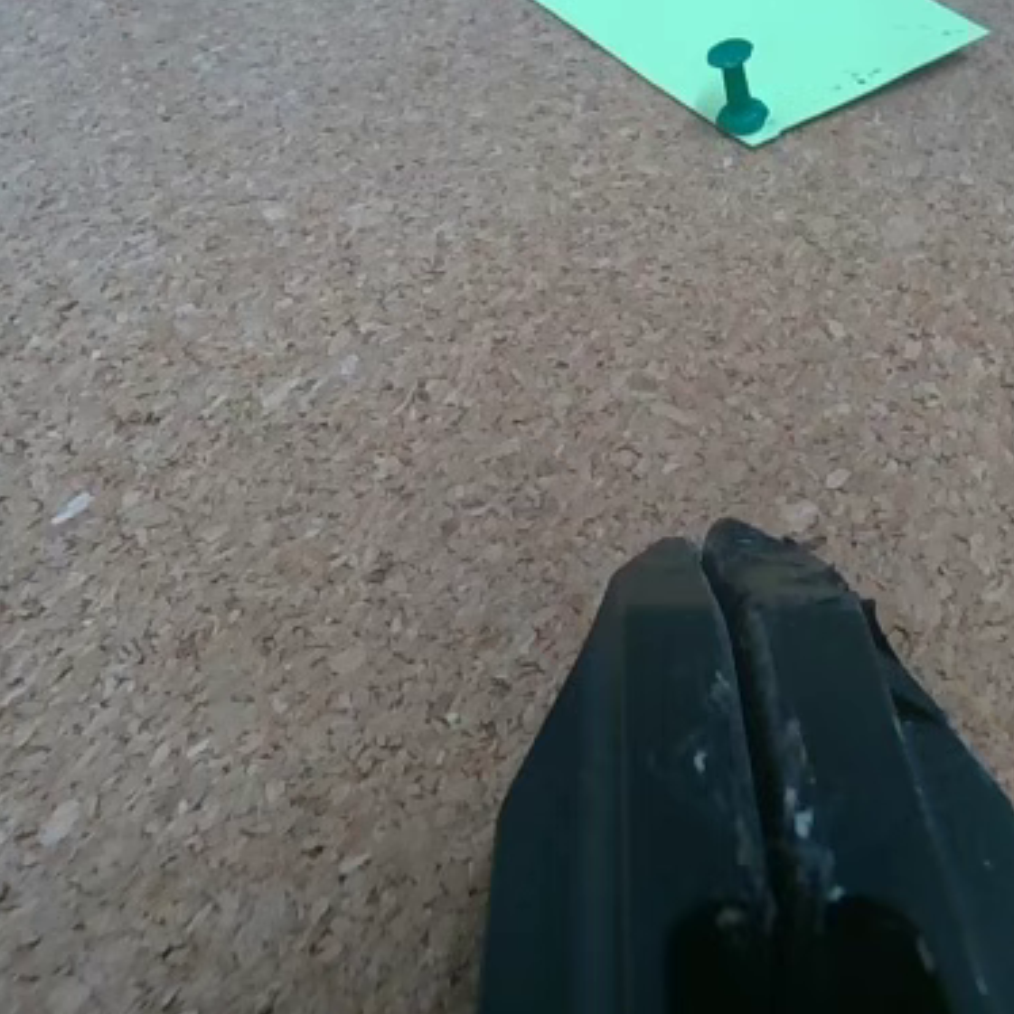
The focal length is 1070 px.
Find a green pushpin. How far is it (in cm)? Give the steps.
Position in the image: (744, 115)
Edges: (731, 39), (743, 133)
Size in pixels = √((743 − 731)² + (133 − 39)²) = 95 px
True size ≈ 1.3 cm
Distance from the camera = focal length × true size / size in pixels = 1070 × 1.3 / 95 = 14.6 cm
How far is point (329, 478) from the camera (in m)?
0.116
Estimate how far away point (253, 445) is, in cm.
11.9
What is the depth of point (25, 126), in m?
0.162
